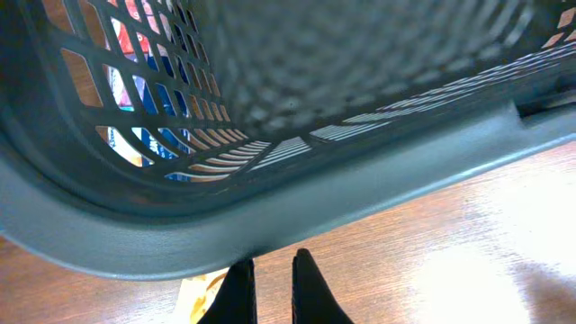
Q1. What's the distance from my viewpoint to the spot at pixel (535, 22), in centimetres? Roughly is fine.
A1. 31 centimetres, roughly.

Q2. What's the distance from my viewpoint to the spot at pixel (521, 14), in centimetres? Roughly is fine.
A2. 31 centimetres, roughly.

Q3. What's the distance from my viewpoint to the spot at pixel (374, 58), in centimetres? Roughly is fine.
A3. 32 centimetres, roughly.

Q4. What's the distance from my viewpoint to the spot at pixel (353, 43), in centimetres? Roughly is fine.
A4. 32 centimetres, roughly.

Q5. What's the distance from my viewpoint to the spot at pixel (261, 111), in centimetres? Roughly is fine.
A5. 33 centimetres, roughly.

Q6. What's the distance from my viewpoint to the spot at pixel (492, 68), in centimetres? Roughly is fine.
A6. 30 centimetres, roughly.

